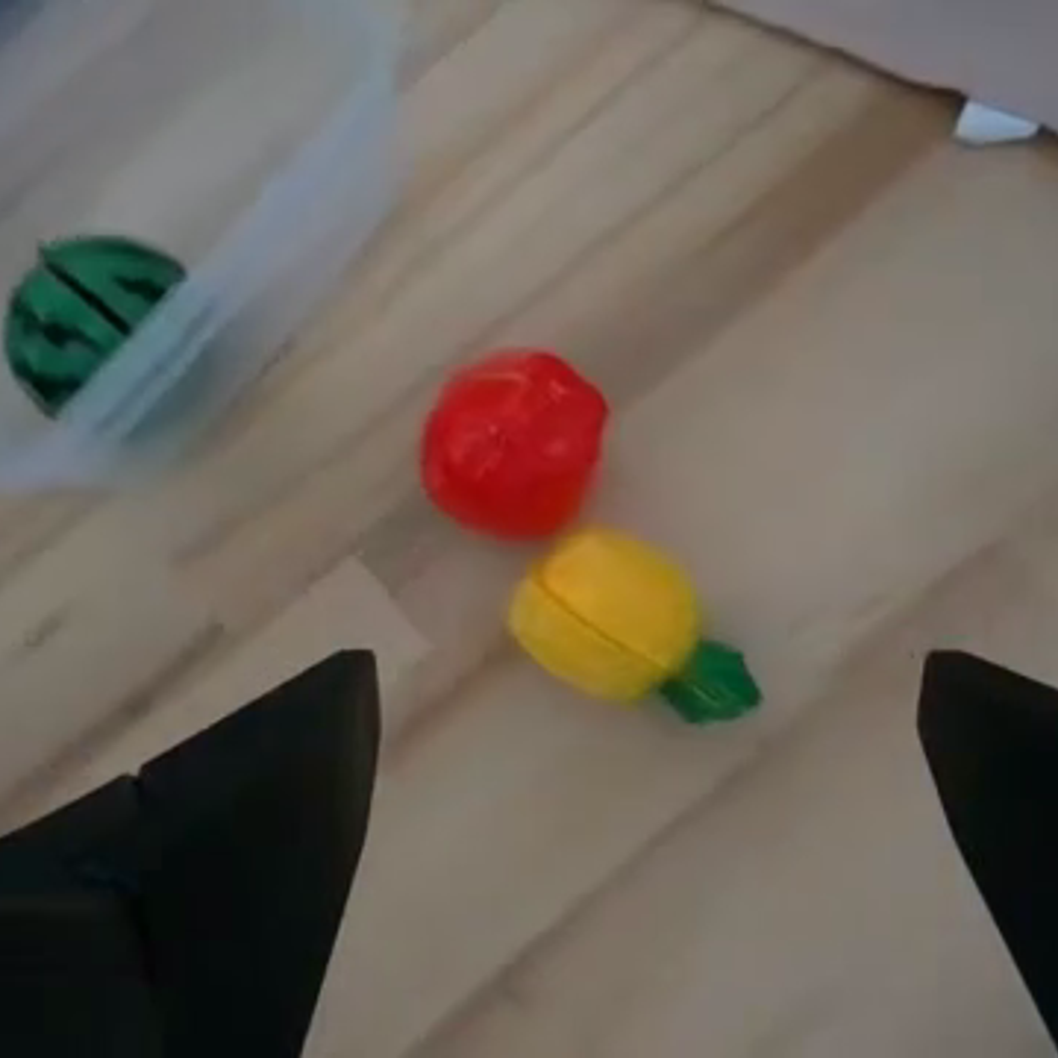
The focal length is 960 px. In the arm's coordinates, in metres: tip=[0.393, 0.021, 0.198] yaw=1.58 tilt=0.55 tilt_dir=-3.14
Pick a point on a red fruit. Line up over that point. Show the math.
Red fruit: at (509, 442)
Going straight down, the gripper lands at: (601, 725)
Error right in the image ≈ -0.026 m
Error up in the image ≈ 0.076 m
Image right, in the arm's axes = (cos(yaw), sin(yaw)) = (cos(1.58), sin(1.58)) = (-0.009, 1.000)
Image up, in the arm's axes = (-sin(yaw), cos(yaw)) = (-1.000, -0.009)
Move = error right × image right + error up × image up = -0.026 × (-0.009, 1.000) + 0.076 × (-1.000, -0.009) = (-0.076, -0.027) m
New position = tip + move = (0.393, 0.021) + (-0.076, -0.027) = (0.317, -0.006) m
Distance to move = √((-0.076)² + (-0.027)²) = 0.081 m
Lined up before moving (within 0.02 m)? 0.081 ≥ 0.02, so no
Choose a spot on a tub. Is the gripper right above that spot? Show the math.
Tub: at (257, 265)
Going straight down, the gripper lands at: (601, 725)
Error right in the image ≈ -0.115 m
Error up in the image ≈ 0.152 m
Image right, in the arm's axes = (cos(yaw), sin(yaw)) = (cos(1.58), sin(1.58)) = (-0.009, 1.000)
Image up, in the arm's axes = (-sin(yaw), cos(yaw)) = (-1.000, -0.009)
Move = error right × image right + error up × image up = -0.115 × (-0.009, 1.000) + 0.152 × (-1.000, -0.009) = (-0.151, -0.116) m
New position = tip + move = (0.393, 0.021) + (-0.151, -0.116) = (0.242, -0.095) m
Distance to move = √((-0.151)² + (-0.116)²) = 0.190 m
Lined up (within 0.02 m)? 0.190 ≥ 0.02, so no
